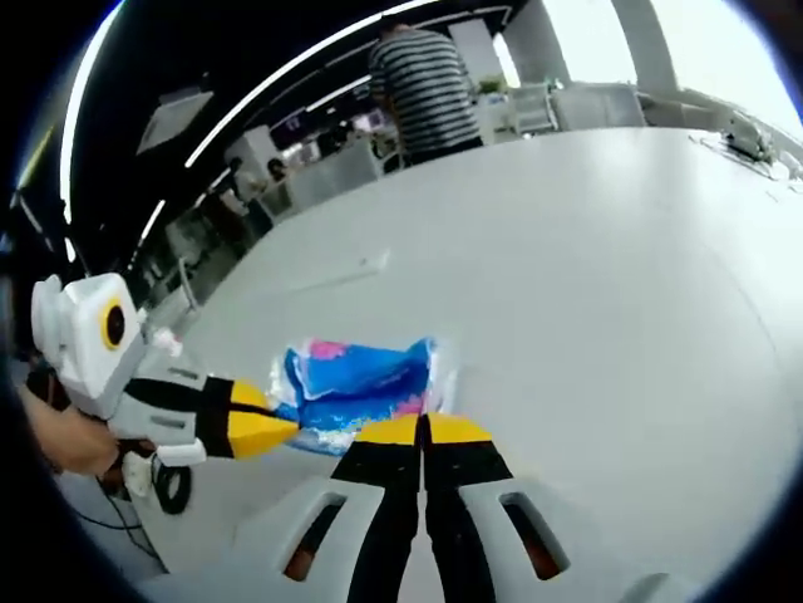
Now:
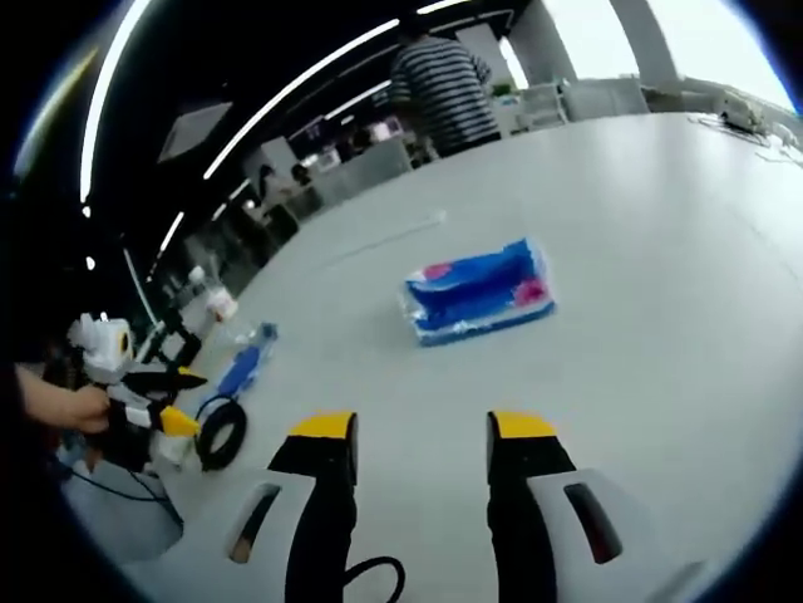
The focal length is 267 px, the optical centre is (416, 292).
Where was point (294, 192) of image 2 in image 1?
[268, 188]
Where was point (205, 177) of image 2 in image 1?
[186, 166]
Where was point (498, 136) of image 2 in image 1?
[480, 141]
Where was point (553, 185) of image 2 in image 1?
[523, 227]
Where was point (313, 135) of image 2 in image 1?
[292, 126]
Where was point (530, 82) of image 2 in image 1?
[521, 80]
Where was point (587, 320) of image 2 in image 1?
hidden
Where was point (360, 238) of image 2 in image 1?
[305, 270]
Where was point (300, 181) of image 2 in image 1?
[274, 176]
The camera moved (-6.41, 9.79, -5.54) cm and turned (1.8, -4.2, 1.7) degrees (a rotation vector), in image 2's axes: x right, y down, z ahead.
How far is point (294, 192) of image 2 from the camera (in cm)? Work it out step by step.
Same point in image 1: (268, 188)
Lens distortion: too large to triangulate
Estimated depth ≈ 243.2 cm
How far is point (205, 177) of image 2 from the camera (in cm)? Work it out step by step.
Same point in image 1: (186, 166)
Lens distortion: too large to triangulate
Estimated depth ≈ 336.4 cm
